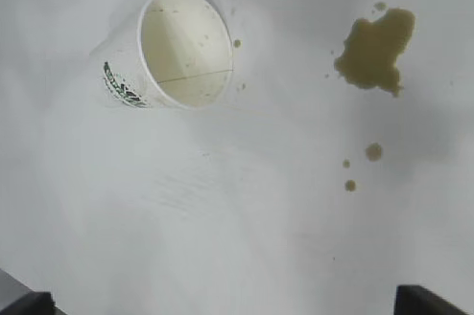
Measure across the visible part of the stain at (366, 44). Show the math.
Actual size ≈ 3.8 cm
Endpoints: (345, 39), (403, 53)
Apparent size = √((403 − 345)² + (53 − 39)²) = 60 px
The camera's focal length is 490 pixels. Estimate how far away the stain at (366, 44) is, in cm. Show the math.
Depth = focal length × actual size ÷ apparent size = 490 × 3.8 ÷ 60 = 31.0 cm
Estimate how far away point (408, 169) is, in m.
0.302
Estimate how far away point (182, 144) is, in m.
0.422
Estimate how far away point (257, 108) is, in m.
0.369
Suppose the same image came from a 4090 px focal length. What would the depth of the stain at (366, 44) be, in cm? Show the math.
Depth = focal length × actual size ÷ apparent size = 4090 × 3.8 ÷ 60 = 259.0 cm
